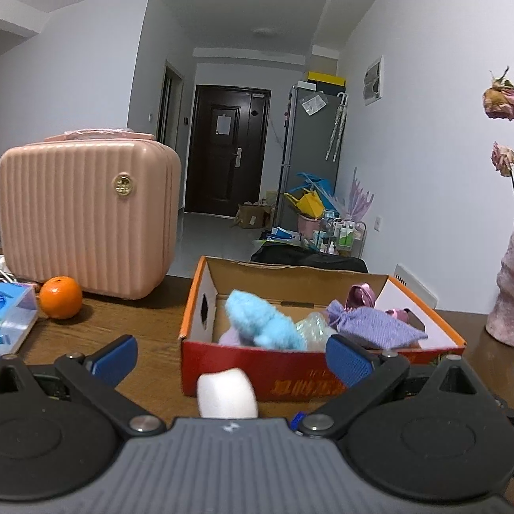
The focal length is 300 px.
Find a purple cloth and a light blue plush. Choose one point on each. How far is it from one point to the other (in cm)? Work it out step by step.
Purple cloth: pixel (369, 324), depth: about 29.8 cm
Light blue plush: pixel (257, 320), depth: about 25.6 cm
Difference across the image: about 13.0 cm
Depth difference = 29.8 - 25.6 = 4.2 cm
Straight-line distance = sqrt(difference across the image^2 + depth difference^2) = sqrt(13.0^2 + 4.2^2) = 13.7 cm
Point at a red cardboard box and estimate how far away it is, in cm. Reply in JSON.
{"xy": [298, 291], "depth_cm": 47.1}
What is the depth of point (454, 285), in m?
0.86
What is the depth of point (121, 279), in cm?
39.9
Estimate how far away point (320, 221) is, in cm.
237.1
